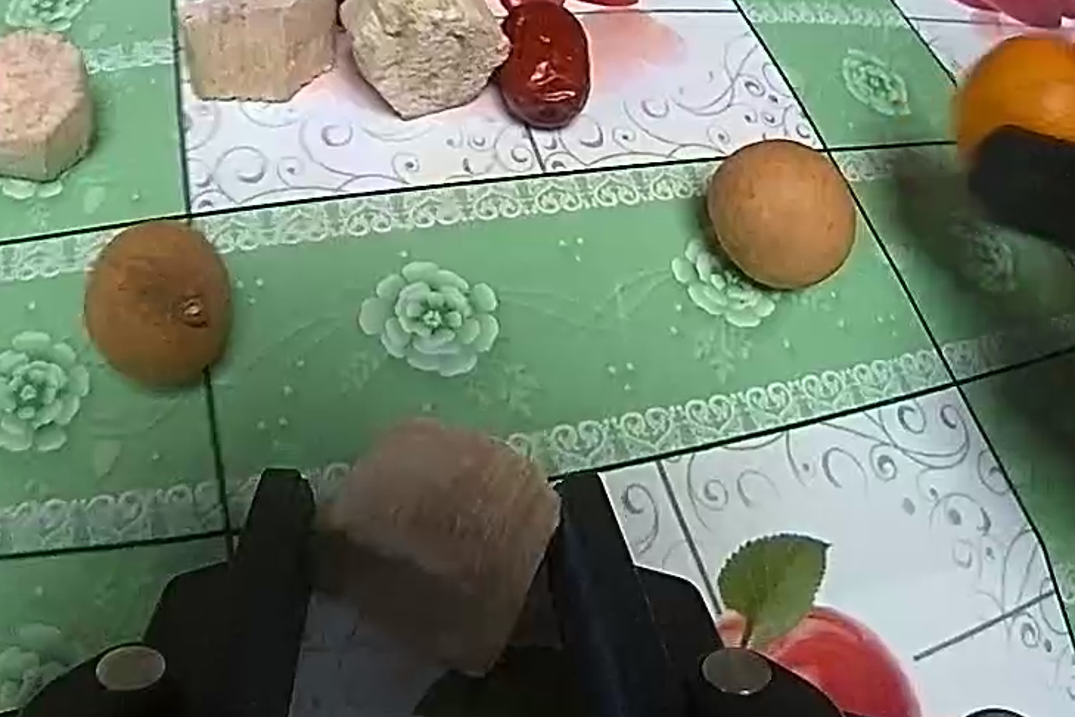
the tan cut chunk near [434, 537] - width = 1.0 inches
